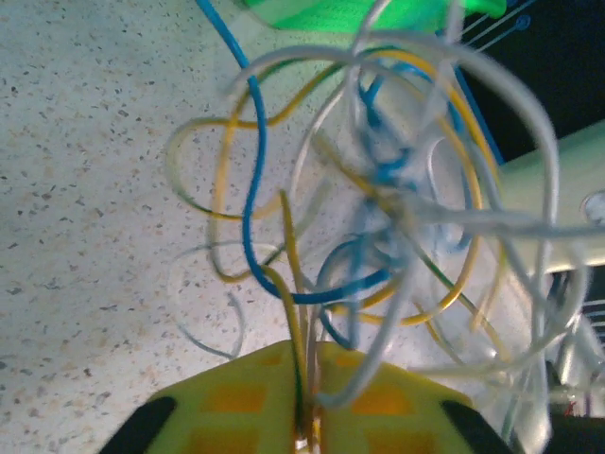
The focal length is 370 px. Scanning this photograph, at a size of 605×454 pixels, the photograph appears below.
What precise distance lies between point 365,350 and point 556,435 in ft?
0.768

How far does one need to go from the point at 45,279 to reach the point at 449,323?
29.7 cm

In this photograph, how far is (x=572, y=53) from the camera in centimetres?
48.5

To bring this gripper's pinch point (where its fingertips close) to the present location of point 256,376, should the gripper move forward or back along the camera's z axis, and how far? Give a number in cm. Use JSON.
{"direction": "back", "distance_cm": 2.1}

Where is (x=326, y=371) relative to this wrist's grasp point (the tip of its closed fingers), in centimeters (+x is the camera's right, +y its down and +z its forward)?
(0.4, -0.5, -1.9)

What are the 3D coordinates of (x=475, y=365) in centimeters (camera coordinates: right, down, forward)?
(15.5, 12.4, 32.6)

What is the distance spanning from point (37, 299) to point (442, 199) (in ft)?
1.160

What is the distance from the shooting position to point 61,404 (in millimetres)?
138

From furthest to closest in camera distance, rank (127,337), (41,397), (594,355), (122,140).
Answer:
(594,355) → (122,140) → (127,337) → (41,397)

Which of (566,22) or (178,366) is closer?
(178,366)

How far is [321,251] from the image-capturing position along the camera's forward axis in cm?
25.0

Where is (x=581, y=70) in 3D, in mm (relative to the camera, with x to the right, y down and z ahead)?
(372, -208, 485)

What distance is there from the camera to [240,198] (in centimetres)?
22.0

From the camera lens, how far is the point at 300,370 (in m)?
0.076

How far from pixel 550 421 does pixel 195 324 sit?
369 millimetres

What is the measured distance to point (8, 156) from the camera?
15.1 centimetres

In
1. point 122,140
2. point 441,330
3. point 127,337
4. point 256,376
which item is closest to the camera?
point 256,376

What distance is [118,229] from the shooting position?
17.0cm

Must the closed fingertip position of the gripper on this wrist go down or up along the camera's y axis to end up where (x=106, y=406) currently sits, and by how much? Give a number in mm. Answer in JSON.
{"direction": "down", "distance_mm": 38}

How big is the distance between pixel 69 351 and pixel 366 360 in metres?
0.127

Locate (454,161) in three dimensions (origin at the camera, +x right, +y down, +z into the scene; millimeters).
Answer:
(179, -77, 432)

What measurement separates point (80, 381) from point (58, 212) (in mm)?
71

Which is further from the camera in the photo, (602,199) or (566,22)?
(566,22)

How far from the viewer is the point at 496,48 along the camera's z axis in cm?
53.6

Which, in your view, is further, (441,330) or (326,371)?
(441,330)

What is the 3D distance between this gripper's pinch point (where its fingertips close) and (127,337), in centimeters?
10.3

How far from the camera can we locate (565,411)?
41.3 cm
